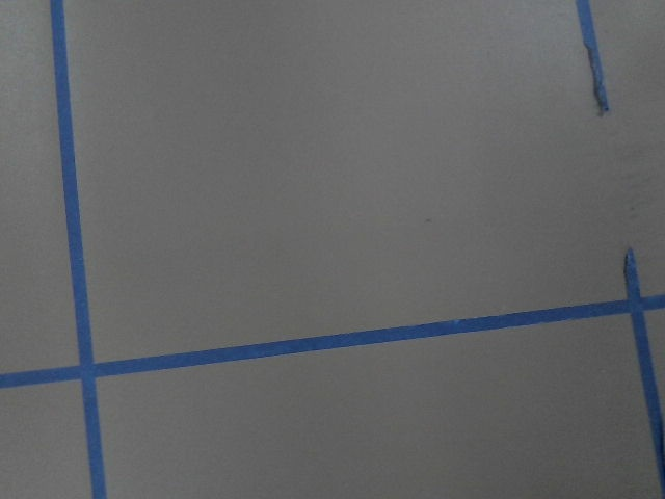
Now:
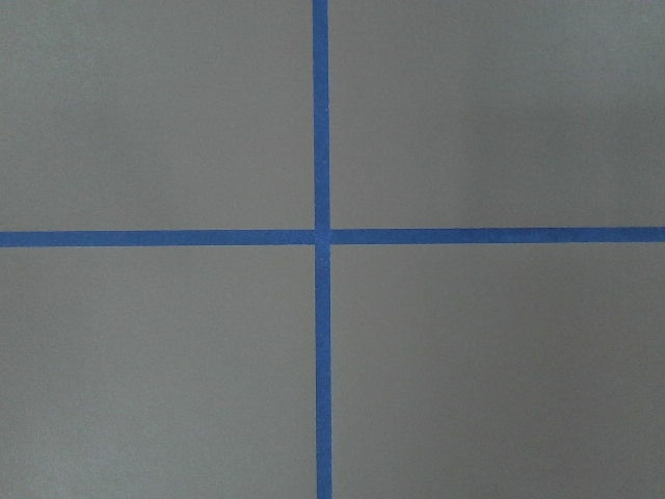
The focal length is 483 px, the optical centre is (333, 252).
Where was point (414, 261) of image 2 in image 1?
[172, 384]
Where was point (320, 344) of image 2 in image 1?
[93, 471]
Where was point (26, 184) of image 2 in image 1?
out of view
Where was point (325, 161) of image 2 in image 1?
[84, 303]
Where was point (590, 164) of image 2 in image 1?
[321, 279]
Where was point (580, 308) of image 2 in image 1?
[328, 410]
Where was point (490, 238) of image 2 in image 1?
[240, 355]
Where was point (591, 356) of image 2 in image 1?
[344, 453]
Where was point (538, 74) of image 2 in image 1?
[266, 206]
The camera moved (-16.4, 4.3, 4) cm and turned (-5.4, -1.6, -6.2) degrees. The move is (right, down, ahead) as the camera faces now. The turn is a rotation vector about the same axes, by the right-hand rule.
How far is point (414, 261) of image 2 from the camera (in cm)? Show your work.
Same point in image 1: (172, 384)
Lens distortion: small
Corrected for the turn = (172, 384) rotated by (5.4, 1.6, 6.2) degrees = (179, 319)
Parallax in x = 179 - 414 = -235 px
Pixels from centre = 179 - 333 = -154 px
Depth = (focal length * move right - pixels from centre * move ahead) / parallax = (483 * (-16.4) - (-154) * 4) / (-235) = (-7921.2 - (-616)) / (-235) = -7305.2 / (-235) = 31.1 cm
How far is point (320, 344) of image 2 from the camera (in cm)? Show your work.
Same point in image 1: (93, 471)
Lens distortion: small
Corrected for the turn = (93, 471) rotated by (5.4, 1.6, 6.2) degrees = (99, 391)
Parallax in x = 99 - 320 = -221 px
Pixels from centre = 99 - 333 = -234 px
Depth = (focal length * move right - pixels from centre * move ahead) / parallax = (483 * (-16.4) - (-234) * 4) / (-221) = (-7921.2 - (-936)) / (-221) = -6985.2 / (-221) = 31.6 cm
